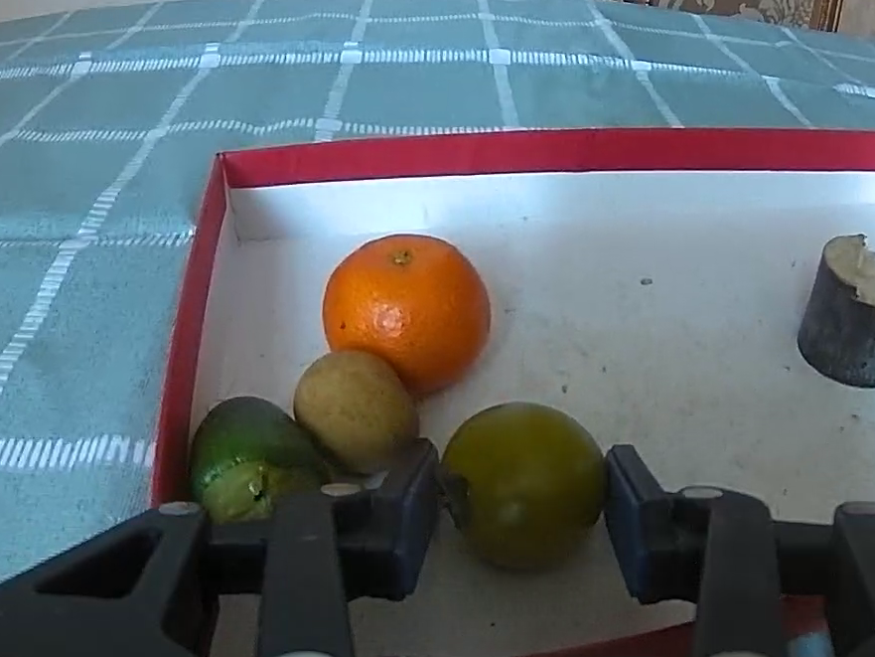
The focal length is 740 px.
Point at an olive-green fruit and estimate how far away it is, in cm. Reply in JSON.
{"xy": [521, 484], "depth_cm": 13.2}
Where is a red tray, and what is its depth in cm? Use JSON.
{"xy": [574, 142], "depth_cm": 27.2}
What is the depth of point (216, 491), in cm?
13.3
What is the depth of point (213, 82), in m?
0.386
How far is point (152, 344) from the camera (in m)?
0.203
